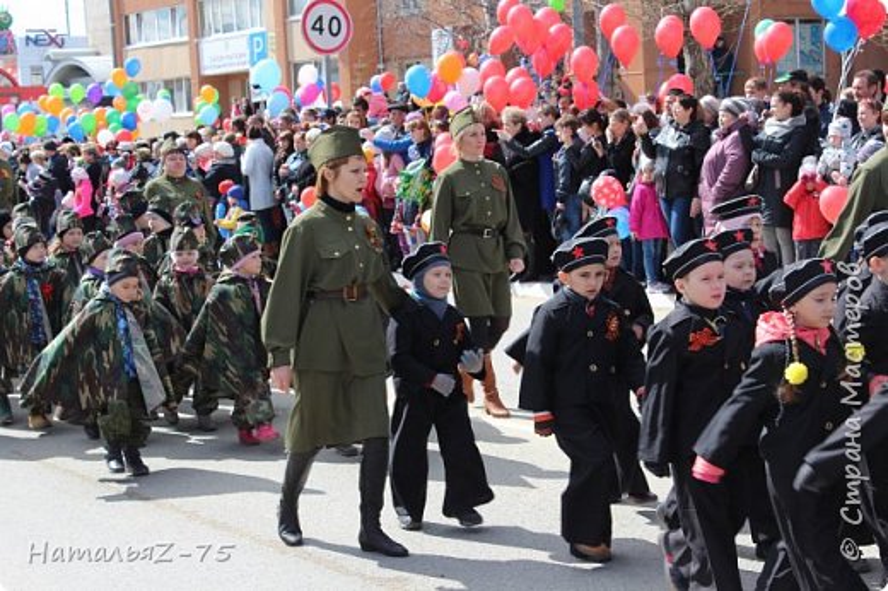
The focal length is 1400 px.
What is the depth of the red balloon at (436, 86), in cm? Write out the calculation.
Opposite edges: (437, 75), (430, 102)
Real span ≈ 36.4 cm
Span in pixels = √((437 − 430)² + (102 − 75)²) = 28 px
Distance = focal length × real span ÷ span in pixels = 1400 × 36.4 ÷ 28 = 1820.0 cm
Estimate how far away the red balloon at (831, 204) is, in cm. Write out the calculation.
Opposite edges: (833, 184), (833, 223)
Real span ≈ 31.0 cm
Span in pixels = 223 − 184 = 39 px
Distance = focal length × real span ÷ span in pixels = 1400 × 31.0 ÷ 39 = 1112.8 cm
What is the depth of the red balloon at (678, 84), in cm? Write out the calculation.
Opposite edges: (666, 84), (694, 84)
Real span ≈ 30.4 cm
Span in pixels = 694 − 666 = 28 px
Distance = focal length × real span ÷ span in pixels = 1400 × 30.4 ÷ 28 = 1520.0 cm
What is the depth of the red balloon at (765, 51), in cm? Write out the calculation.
Opposite edges: (757, 36), (767, 64)
Real span ≈ 33.0 cm
Span in pixels = √((767 − 757)² + (64 − 36)²) = 30 px
Distance = focal length × real span ÷ span in pixels = 1400 × 33.0 ÷ 30 = 1540.0 cm
